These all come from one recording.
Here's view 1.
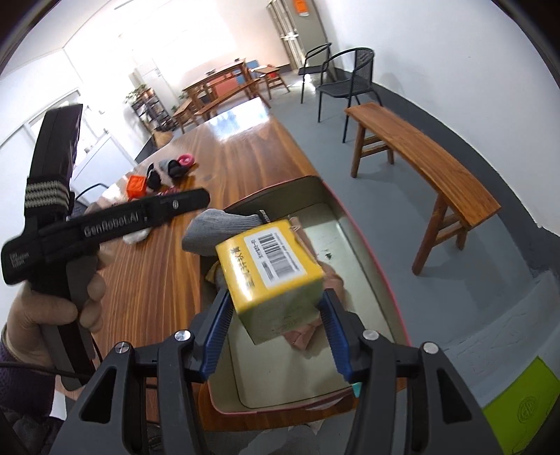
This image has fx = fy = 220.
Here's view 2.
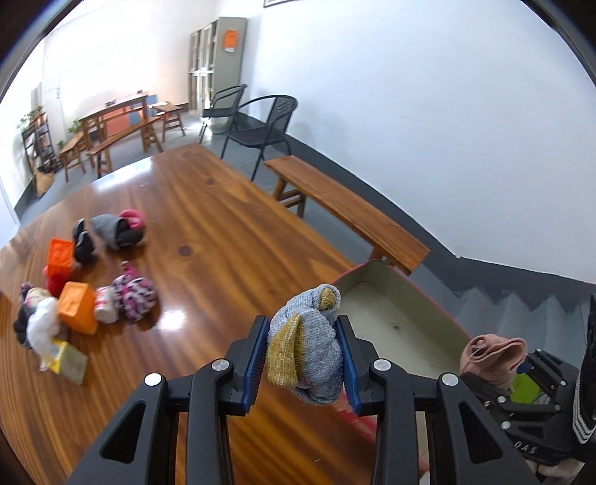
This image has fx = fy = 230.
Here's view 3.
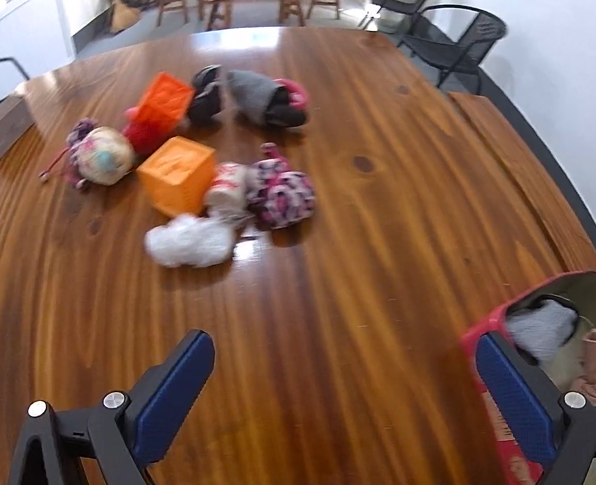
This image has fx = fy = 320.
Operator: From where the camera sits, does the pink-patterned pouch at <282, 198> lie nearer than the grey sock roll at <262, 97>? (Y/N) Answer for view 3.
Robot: Y.
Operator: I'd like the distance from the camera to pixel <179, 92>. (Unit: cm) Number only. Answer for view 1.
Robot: 350.3
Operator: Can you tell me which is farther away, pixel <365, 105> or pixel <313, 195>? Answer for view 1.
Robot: pixel <365, 105>
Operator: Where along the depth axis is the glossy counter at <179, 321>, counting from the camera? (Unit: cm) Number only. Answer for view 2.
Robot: 26.5
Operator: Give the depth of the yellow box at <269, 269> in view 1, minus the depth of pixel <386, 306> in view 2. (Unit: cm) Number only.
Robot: -23.0
